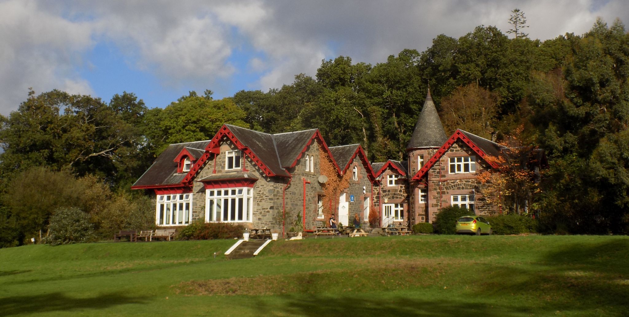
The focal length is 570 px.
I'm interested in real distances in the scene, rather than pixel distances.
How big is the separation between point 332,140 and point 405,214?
1944 centimetres

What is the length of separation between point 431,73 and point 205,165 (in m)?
36.1

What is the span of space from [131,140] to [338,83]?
25.5 m

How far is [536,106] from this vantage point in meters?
40.6

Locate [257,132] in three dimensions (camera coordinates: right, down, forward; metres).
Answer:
(-4.13, -1.88, 41.62)

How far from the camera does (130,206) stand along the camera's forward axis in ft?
144

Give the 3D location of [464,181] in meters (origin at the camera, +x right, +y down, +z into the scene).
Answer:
(10.81, 1.63, 41.34)

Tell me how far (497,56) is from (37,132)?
149ft

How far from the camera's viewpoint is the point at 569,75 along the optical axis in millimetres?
35625

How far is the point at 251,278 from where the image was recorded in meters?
20.7

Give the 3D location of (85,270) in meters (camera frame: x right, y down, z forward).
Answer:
(-10.88, 5.34, 27.33)

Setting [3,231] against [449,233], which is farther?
[3,231]

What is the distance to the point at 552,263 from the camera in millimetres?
20719

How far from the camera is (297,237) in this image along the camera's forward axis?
3209 cm

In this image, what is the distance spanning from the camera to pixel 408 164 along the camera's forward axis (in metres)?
46.5

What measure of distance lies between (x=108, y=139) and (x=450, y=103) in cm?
3548

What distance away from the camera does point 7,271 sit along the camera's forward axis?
93.4 ft

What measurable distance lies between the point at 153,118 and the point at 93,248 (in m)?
35.1

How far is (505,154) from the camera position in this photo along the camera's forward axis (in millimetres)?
41500

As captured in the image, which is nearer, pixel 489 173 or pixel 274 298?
pixel 274 298

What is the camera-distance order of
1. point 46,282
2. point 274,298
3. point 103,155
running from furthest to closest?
1. point 103,155
2. point 46,282
3. point 274,298

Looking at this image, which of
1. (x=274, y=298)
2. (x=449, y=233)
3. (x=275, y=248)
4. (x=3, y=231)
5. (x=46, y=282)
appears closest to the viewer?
(x=274, y=298)
